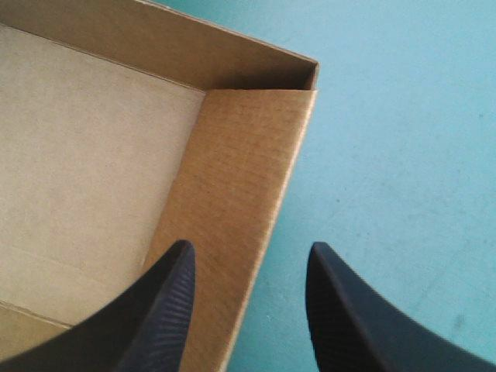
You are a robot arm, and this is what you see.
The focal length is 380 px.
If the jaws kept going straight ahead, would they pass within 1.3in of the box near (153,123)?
no
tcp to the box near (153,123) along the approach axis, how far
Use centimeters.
14.5cm
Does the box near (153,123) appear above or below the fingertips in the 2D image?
above
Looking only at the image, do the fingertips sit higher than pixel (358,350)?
yes
